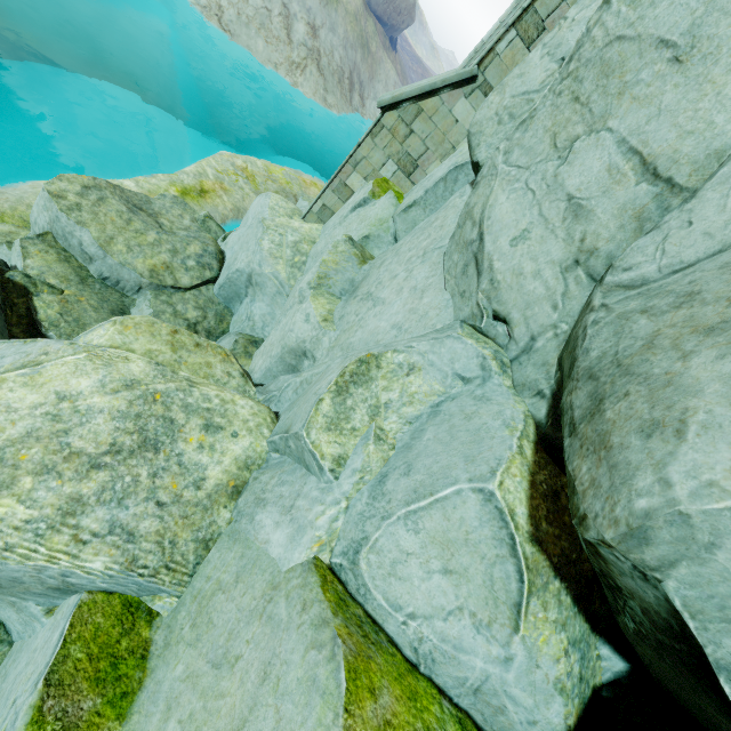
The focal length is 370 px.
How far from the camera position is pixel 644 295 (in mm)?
1794

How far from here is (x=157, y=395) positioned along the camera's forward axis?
9.67ft

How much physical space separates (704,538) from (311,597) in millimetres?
1896

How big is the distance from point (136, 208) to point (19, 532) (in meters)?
8.12

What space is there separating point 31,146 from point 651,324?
1893cm

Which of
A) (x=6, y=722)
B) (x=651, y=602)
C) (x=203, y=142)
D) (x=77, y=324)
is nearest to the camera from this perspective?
(x=651, y=602)

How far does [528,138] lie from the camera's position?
121 inches

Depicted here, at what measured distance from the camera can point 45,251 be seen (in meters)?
6.90

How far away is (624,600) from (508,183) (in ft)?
10.1

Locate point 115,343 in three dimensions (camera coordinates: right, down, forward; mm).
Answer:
(-2681, -239, 3926)

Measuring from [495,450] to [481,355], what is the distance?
3.12 ft

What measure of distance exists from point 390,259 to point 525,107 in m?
2.29

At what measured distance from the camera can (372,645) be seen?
1.98 meters

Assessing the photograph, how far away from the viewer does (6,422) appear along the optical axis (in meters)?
2.31

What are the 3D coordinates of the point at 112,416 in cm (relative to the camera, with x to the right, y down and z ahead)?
(-187, 38, 270)

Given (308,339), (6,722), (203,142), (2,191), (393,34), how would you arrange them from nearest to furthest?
(6,722), (308,339), (2,191), (203,142), (393,34)

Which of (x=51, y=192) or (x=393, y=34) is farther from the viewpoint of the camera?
(x=393, y=34)

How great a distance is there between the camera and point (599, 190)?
8.43 feet

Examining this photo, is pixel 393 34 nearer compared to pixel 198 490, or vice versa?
pixel 198 490

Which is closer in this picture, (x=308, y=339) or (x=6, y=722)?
(x=6, y=722)

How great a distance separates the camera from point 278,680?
1.82 metres

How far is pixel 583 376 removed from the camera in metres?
1.72

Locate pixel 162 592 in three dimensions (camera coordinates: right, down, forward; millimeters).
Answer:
(-1399, 1564, 2521)
